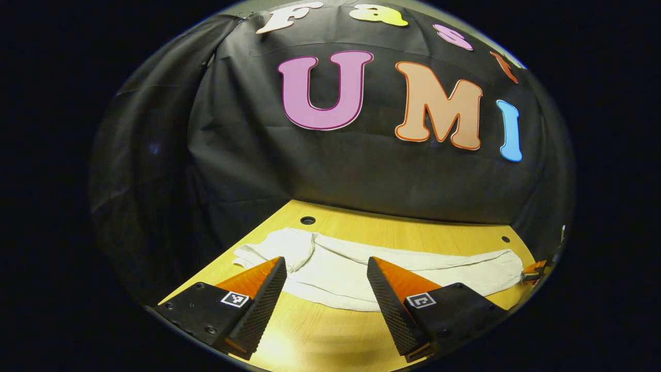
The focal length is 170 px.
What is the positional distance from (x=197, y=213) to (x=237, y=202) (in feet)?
0.76

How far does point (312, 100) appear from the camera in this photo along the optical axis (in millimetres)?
438

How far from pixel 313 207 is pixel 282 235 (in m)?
0.23

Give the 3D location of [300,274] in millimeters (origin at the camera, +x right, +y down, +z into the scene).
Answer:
(-70, 222, 331)

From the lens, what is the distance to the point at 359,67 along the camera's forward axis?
330 millimetres

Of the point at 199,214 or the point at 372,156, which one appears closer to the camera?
the point at 372,156

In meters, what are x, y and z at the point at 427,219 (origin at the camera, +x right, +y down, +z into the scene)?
(0.380, 0.133, 0.557)

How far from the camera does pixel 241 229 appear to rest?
0.67m

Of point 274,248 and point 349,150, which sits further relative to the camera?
point 349,150

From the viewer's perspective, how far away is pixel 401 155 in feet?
1.51

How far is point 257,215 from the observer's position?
26.79 inches

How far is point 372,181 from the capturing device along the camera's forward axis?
1.755 ft

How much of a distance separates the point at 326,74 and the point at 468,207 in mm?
718

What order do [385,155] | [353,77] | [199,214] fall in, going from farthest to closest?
1. [199,214]
2. [385,155]
3. [353,77]

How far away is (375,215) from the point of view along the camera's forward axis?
61.9 centimetres

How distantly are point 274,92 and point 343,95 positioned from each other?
0.24 m

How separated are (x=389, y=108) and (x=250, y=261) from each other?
60.3 cm

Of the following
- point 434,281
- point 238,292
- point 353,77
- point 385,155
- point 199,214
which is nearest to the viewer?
point 238,292

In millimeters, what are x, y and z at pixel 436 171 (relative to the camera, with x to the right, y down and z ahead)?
(339, -65, 449)

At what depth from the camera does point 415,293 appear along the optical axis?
0.245 ft

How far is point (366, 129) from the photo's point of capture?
448 mm

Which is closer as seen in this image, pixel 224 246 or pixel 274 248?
pixel 274 248

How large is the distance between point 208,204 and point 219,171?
0.19 m
